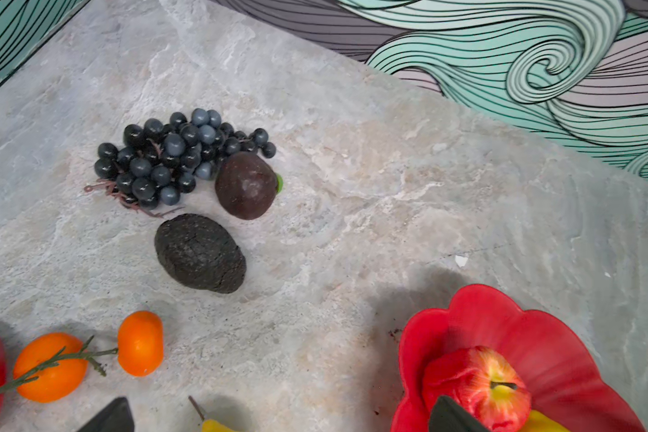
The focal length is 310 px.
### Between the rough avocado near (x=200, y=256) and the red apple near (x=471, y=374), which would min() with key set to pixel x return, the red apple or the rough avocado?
The rough avocado

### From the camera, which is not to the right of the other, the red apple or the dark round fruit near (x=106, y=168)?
The dark round fruit

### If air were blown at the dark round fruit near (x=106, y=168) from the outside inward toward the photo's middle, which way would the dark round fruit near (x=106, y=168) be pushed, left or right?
Right

